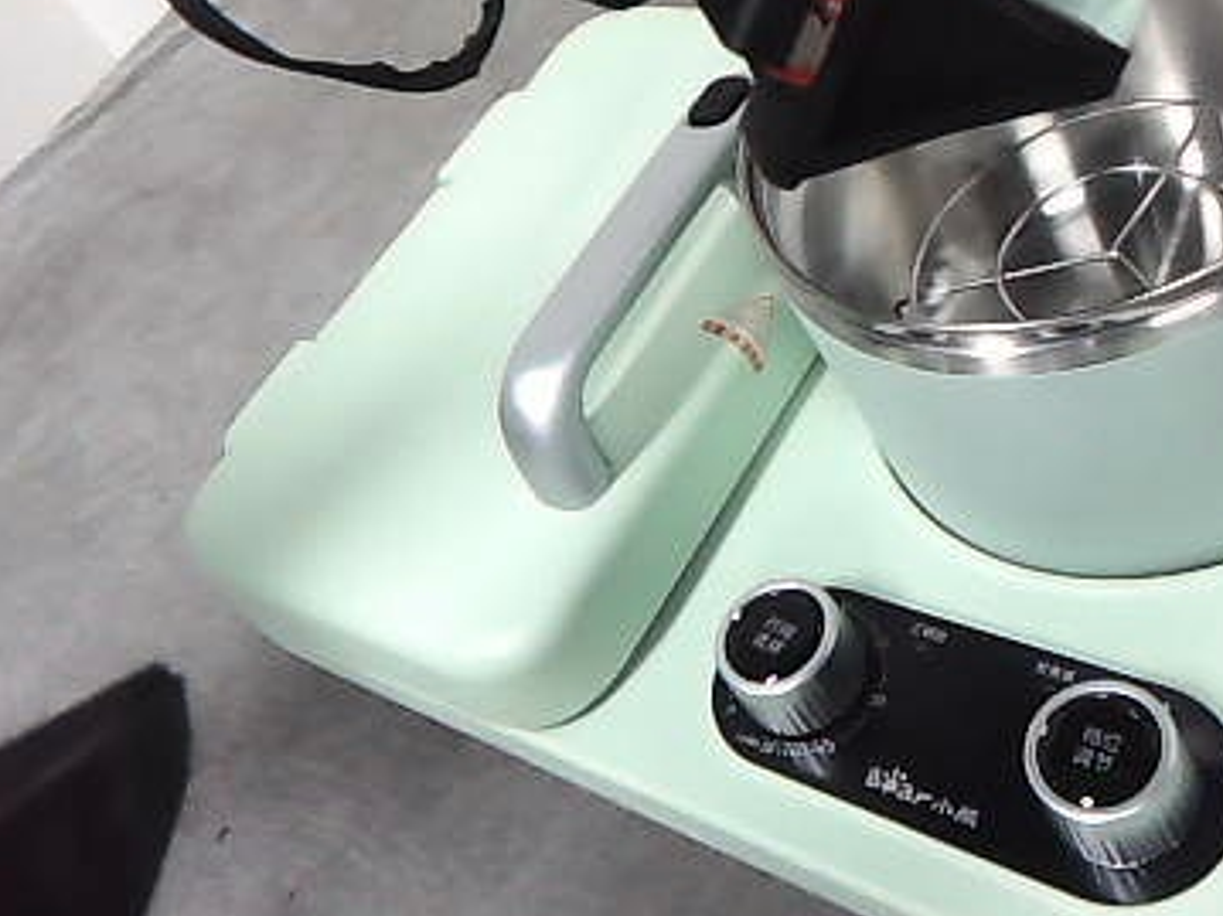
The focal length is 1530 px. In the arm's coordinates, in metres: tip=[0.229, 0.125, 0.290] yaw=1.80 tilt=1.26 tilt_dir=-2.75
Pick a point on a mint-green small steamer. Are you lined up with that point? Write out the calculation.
Mint-green small steamer: pixel (1170, 400)
Spot straight below the gripper: below the picture
Gap right in the picture ≈ 0.028 m
Gap up in the picture ≈ 0.160 m
Picture right, in the arm's axes = (cos(yaw), sin(yaw)) = (cos(1.80), sin(1.80)) = (-0.227, 0.974)
Picture up, in the arm's axes = (-sin(yaw), cos(yaw)) = (-0.974, -0.227)
Move = gap right × picture right + gap up × picture up = 0.028 × (-0.227, 0.974) + 0.160 × (-0.974, -0.227) = (-0.162, -0.009) m
New position = tip + move = (0.229, 0.125) + (-0.162, -0.009) = (0.067, 0.116) m
Distance to move = √((-0.162)² + (-0.009)²) = 0.162 m
Lined up (within 0.02 m)? 0.162 ≥ 0.02, so no
